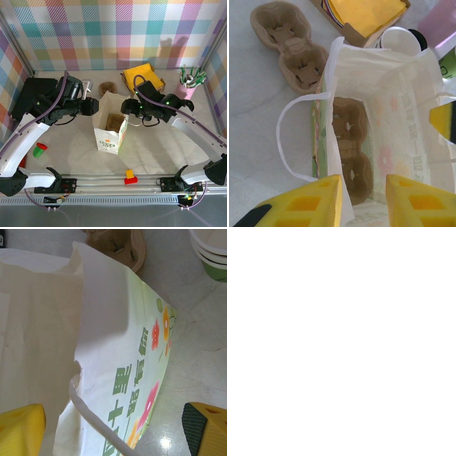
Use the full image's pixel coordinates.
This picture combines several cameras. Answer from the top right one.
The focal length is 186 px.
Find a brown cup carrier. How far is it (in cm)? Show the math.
Location: (351, 142)
Edge pixels: (347, 99), (357, 204)
Apparent span = sqrt((357 - 347)^2 + (204 - 99)^2) = 105 px
Actual span ≈ 21.1 cm
Distance from the camera = focal length * actual span / apparent span = 186 * 21.1 / 105 = 37.4 cm
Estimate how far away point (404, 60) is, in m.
0.273
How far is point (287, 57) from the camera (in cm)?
37.4
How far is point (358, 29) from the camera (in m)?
0.465
